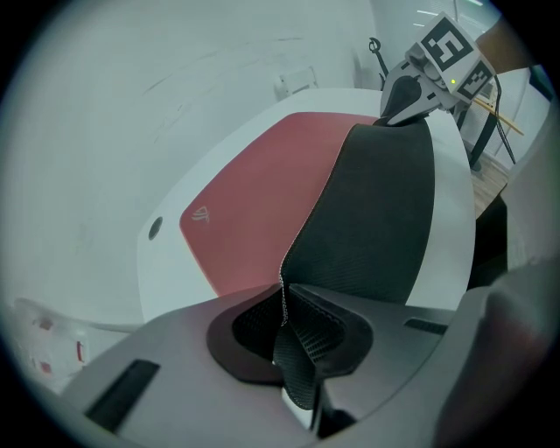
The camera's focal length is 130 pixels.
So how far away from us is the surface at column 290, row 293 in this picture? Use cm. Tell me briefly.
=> Around 10.0 centimetres.
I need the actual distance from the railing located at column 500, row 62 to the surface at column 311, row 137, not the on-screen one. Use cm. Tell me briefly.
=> I don't see the railing anywhere in the frame.
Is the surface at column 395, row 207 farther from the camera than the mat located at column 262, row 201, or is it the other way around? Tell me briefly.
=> The farther one is the mat located at column 262, row 201.
